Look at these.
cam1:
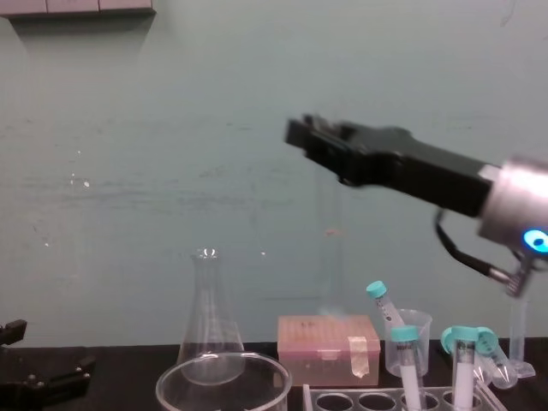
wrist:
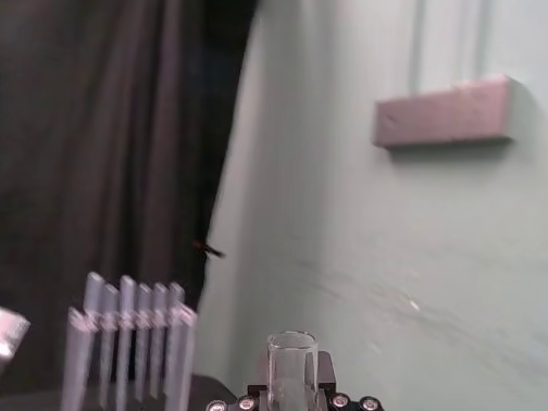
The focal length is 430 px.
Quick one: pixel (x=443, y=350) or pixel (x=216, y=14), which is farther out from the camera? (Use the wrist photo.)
pixel (x=216, y=14)
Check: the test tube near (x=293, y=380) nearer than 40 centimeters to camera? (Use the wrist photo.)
yes
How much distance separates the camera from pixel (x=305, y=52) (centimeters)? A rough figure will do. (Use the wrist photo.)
115
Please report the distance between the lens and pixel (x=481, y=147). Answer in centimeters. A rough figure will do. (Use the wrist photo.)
72
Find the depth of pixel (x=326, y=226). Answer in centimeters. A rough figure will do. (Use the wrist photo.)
103
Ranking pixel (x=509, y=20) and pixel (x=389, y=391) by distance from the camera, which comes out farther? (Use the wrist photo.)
pixel (x=389, y=391)
